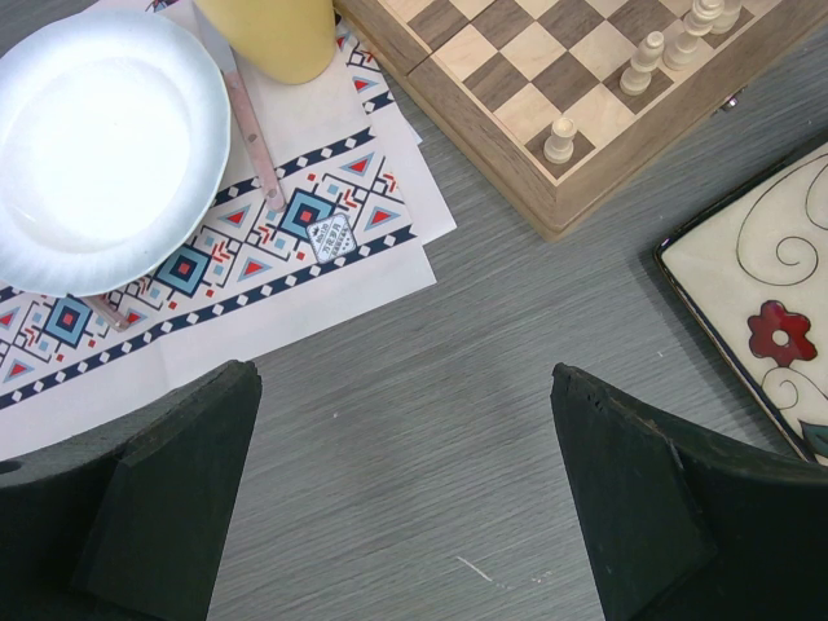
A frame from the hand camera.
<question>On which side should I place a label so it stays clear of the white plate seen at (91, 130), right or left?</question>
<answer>Right.</answer>
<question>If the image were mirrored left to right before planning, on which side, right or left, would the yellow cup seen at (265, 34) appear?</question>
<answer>Right.</answer>
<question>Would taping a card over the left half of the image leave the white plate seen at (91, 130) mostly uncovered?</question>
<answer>No.</answer>
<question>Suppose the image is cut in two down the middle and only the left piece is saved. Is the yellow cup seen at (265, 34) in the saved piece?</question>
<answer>Yes.</answer>
